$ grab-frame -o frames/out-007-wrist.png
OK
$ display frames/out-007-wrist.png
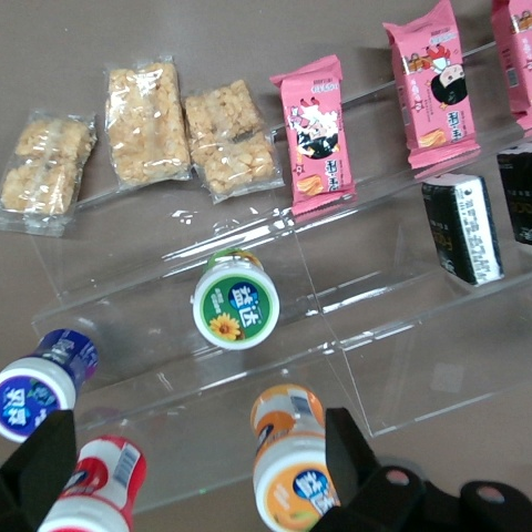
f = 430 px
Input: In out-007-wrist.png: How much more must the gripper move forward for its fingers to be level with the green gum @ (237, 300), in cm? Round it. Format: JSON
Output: {"result_cm": 12}
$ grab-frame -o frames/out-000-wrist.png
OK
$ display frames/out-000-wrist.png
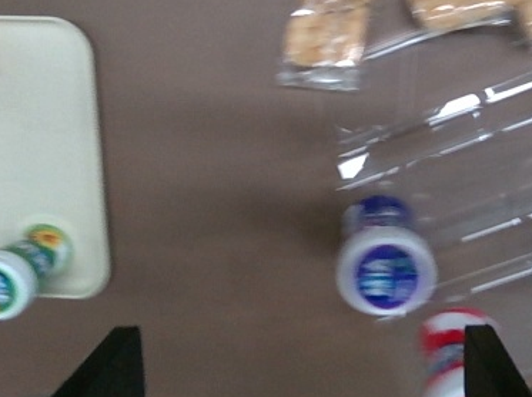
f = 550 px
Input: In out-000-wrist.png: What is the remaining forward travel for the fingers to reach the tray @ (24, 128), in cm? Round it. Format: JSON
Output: {"result_cm": 35}
